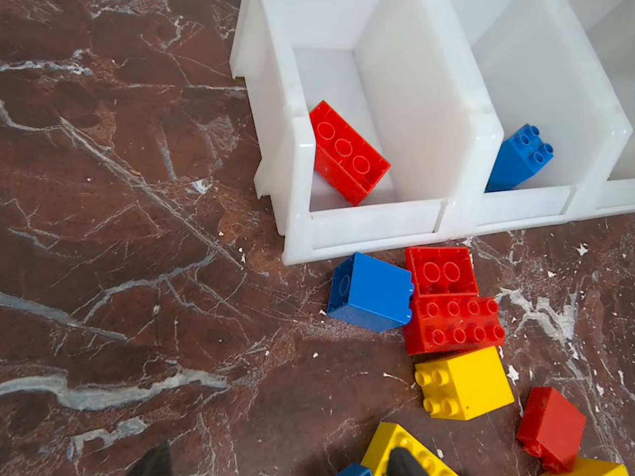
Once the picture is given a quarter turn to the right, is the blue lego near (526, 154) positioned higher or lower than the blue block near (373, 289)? lower
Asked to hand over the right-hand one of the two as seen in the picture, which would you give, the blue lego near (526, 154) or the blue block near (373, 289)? the blue lego
